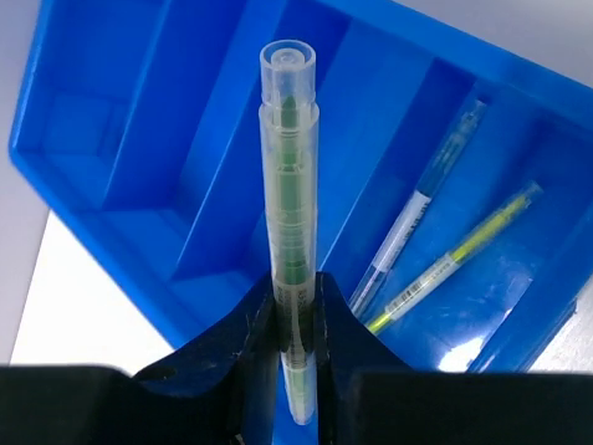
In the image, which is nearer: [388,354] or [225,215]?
[388,354]

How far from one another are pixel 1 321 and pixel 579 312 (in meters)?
0.544

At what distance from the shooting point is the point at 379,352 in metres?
0.086

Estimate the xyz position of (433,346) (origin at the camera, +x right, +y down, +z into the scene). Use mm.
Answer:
(73, 66, 256)

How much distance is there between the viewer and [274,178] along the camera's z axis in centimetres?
10.5

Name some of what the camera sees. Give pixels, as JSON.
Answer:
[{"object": "clear pen", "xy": [289, 178]}]

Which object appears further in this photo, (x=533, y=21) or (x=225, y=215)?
(x=225, y=215)

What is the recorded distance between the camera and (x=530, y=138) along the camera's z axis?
0.222 metres

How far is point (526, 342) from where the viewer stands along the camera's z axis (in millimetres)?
160

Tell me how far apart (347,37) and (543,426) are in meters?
0.272

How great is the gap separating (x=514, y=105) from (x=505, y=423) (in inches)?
8.69

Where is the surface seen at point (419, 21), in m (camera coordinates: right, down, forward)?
(0.044, -0.071, 0.170)

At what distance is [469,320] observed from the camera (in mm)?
244

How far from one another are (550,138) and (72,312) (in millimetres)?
440

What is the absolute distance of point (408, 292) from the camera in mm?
255

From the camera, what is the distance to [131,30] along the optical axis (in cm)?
35.5

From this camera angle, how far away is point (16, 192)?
460mm

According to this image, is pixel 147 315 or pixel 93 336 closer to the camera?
pixel 147 315
